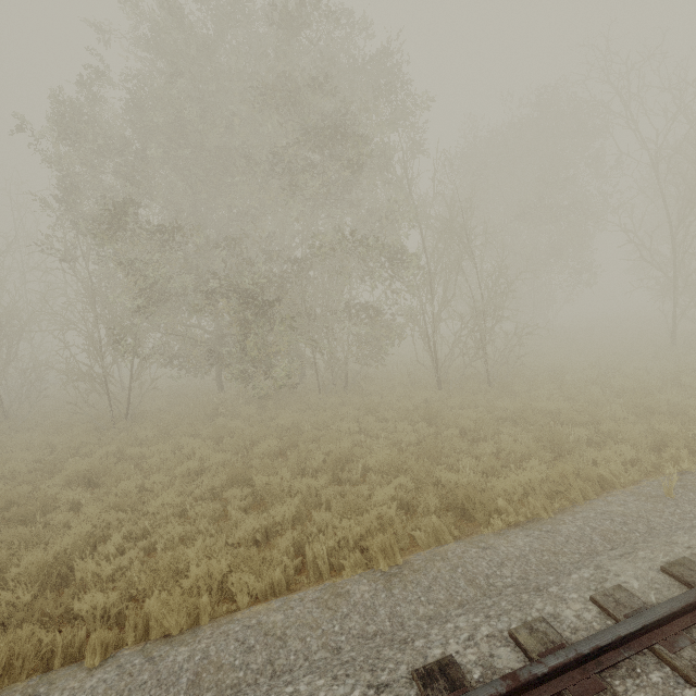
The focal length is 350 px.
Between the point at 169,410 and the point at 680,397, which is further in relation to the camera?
the point at 169,410

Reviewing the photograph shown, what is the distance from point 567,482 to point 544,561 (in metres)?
1.93

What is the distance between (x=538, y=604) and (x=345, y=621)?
78.8 inches

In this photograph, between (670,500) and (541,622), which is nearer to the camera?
(541,622)

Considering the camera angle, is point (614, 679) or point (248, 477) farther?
point (248, 477)

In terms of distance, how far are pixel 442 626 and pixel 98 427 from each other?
45.3 ft

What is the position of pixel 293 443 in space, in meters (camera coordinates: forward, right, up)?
(9.52, -1.50, -2.60)

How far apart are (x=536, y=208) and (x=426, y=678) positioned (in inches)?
936

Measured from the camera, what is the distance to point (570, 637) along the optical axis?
10.4 ft

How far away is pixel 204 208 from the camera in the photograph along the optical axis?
16.2 m

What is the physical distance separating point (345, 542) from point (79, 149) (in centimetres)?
1560

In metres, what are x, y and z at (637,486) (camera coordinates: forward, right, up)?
(5.84, 4.86, -2.33)

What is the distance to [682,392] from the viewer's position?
34.1ft

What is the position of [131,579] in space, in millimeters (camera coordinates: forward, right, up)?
(5043, -3144, -3349)

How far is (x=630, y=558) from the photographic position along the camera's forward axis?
402 cm

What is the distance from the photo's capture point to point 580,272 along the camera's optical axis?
24.2 meters

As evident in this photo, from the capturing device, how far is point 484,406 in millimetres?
10680

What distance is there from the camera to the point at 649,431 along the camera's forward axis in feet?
26.4

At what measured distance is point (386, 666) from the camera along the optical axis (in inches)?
121

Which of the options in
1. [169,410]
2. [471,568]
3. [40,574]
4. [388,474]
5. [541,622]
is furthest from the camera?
[169,410]

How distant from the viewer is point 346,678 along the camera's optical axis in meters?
3.02

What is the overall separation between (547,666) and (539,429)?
625cm

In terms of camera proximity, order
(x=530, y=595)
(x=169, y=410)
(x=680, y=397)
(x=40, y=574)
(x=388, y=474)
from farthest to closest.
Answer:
(x=169, y=410)
(x=680, y=397)
(x=388, y=474)
(x=40, y=574)
(x=530, y=595)
